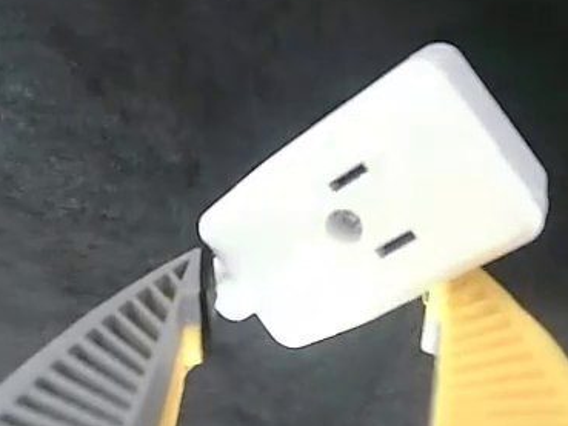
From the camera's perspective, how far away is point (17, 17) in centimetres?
14.3

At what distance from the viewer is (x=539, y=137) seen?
0.12 m

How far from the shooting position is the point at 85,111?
0.475 feet

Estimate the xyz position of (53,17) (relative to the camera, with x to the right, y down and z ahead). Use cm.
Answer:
(-4.8, -4.0, 14.1)

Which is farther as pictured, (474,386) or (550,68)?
(550,68)

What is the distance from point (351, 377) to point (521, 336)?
47mm

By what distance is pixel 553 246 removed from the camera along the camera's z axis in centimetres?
12.4

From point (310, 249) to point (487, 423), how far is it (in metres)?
0.04

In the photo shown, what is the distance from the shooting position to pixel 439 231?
0.11m

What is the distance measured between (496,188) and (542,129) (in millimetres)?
24

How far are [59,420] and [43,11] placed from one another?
89 millimetres

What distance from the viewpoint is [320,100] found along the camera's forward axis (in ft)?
0.42

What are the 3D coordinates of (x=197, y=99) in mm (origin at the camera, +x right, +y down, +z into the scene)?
(-17, -22, 136)

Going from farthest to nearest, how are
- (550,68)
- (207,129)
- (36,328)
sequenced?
(36,328), (207,129), (550,68)

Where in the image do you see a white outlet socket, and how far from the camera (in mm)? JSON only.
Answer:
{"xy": [373, 197], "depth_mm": 105}

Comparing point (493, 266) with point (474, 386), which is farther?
point (493, 266)

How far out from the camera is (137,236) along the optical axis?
150 mm

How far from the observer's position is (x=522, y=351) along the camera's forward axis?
0.10m
